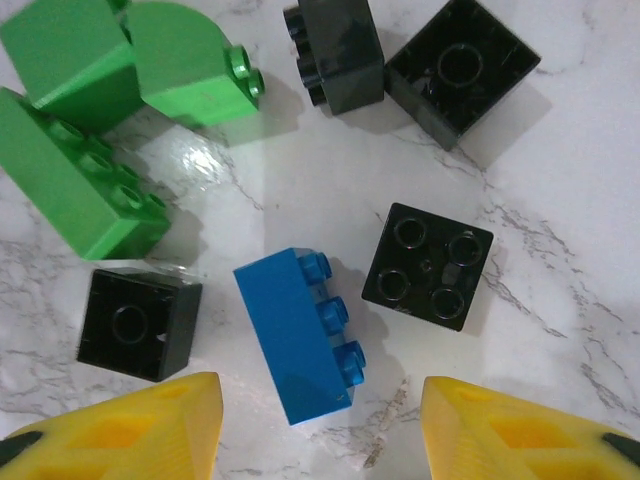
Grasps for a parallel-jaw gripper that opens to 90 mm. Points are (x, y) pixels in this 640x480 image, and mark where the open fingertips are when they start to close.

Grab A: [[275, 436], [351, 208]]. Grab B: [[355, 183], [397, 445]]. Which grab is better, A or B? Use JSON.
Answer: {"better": "A", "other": "slips"}

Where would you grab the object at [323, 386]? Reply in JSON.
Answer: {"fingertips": [[252, 236], [374, 404]]}

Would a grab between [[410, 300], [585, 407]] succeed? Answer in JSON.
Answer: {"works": false, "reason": "finger_hits_object"}

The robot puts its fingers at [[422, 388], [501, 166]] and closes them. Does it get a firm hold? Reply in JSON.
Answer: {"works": true}

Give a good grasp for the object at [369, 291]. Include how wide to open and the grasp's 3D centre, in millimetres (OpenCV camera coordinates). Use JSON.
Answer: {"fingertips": [[342, 213], [506, 316]], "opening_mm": 63, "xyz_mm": [34, 7, 131]}

